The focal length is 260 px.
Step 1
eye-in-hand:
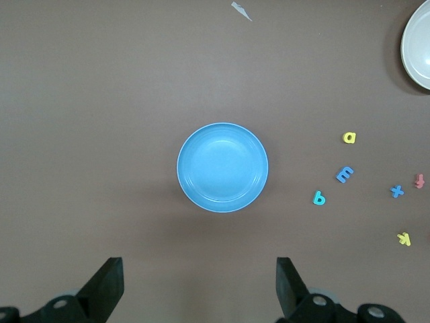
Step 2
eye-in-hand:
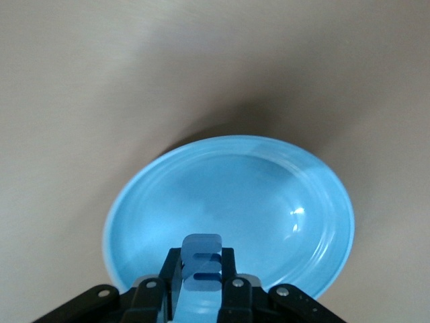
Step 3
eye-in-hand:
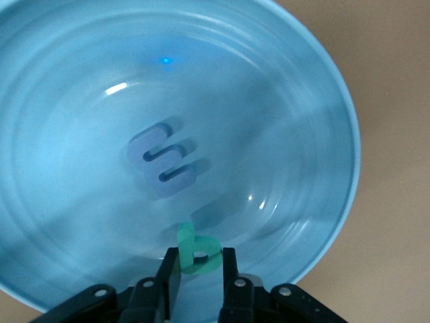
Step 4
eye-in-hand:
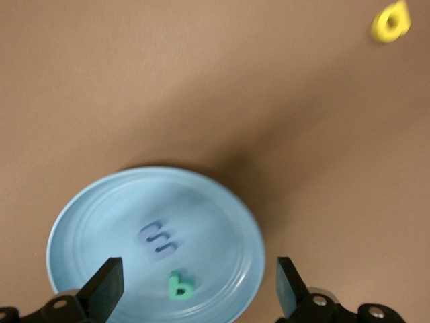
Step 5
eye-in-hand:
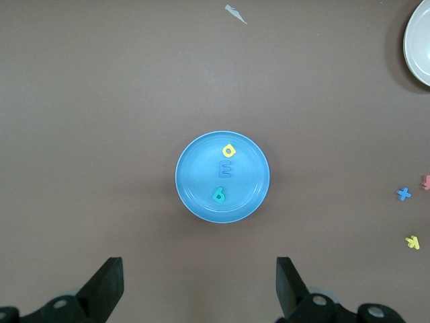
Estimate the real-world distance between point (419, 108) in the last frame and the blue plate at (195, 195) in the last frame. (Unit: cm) 51.6
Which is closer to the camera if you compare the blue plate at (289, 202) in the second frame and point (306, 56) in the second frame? point (306, 56) in the second frame
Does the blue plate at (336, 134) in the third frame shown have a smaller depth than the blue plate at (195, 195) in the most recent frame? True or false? true
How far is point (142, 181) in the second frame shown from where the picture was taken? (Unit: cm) 18.5
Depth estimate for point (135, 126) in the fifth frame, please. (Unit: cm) 54.9
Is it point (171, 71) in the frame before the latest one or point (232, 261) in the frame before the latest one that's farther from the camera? point (232, 261) in the frame before the latest one
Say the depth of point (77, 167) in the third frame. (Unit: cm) 13.3
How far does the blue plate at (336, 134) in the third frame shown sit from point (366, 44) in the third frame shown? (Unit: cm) 5.1
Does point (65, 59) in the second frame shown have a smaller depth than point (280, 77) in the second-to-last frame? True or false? true
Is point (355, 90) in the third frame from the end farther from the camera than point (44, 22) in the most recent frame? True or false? false
